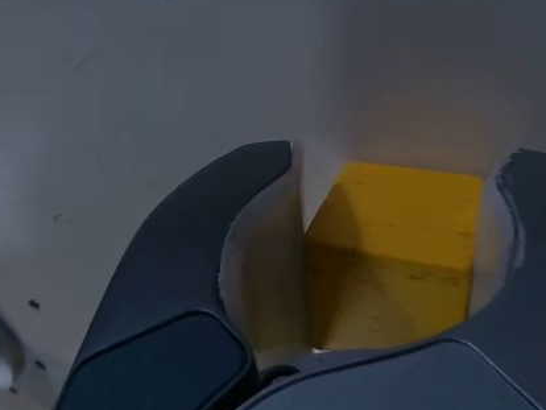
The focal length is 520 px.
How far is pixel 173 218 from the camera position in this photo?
9.5 centimetres

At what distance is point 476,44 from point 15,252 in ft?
0.797

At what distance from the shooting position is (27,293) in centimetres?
29.0

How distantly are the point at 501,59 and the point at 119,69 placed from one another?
0.118 metres

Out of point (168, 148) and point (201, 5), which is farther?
point (168, 148)

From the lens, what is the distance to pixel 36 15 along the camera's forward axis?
6.81 inches

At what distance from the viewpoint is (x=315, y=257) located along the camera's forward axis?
0.119 m

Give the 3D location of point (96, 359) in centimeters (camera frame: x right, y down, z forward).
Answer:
(-2.4, 2.1, 7.3)

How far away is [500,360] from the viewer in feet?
0.197

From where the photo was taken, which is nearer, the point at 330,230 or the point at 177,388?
the point at 177,388

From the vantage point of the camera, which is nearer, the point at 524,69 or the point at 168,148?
the point at 524,69

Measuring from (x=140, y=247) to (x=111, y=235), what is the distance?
0.471 ft

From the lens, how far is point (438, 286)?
0.359 ft

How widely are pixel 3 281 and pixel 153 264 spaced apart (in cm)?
24.8

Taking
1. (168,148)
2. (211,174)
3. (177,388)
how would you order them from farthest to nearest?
(168,148) > (211,174) > (177,388)

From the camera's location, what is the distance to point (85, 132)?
0.641 feet

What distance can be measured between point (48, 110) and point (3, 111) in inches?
1.00

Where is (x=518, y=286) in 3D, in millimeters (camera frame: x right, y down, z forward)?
(33, 11, 68)

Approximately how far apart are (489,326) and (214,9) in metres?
0.115

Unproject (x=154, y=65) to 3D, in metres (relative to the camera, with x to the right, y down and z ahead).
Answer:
(-0.037, -0.044, 0.164)

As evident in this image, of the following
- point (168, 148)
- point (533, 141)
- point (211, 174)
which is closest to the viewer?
point (211, 174)

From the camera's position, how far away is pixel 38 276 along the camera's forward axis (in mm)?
273

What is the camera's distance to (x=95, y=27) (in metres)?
0.165
